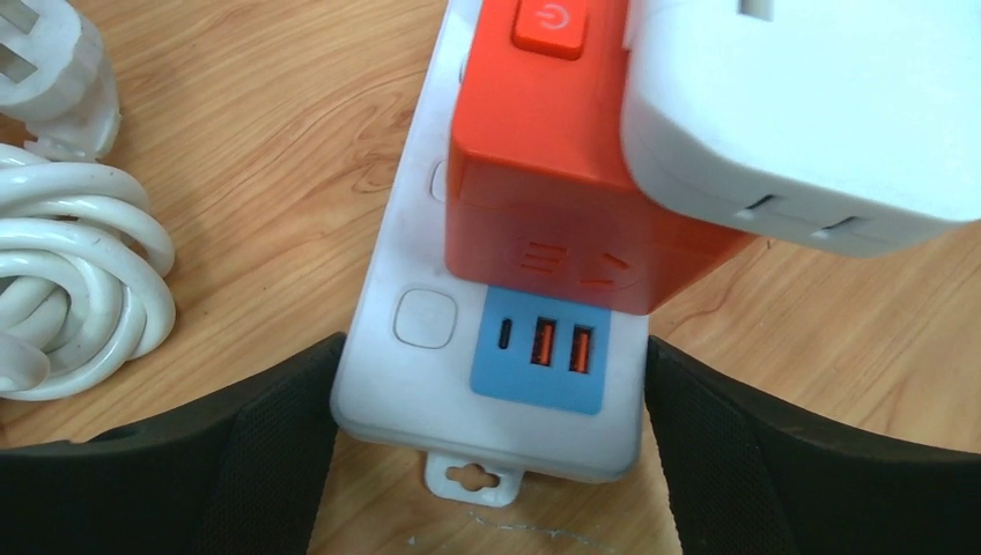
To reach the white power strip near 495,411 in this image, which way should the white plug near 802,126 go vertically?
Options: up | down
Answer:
down
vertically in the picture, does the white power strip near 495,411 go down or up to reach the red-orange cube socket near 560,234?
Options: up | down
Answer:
up
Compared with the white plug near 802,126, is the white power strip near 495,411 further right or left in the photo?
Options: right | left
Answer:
left
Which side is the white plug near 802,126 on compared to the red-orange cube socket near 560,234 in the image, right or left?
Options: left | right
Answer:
right
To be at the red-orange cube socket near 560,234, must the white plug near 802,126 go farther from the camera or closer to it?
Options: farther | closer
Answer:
farther
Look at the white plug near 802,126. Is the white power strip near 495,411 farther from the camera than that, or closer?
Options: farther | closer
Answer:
farther
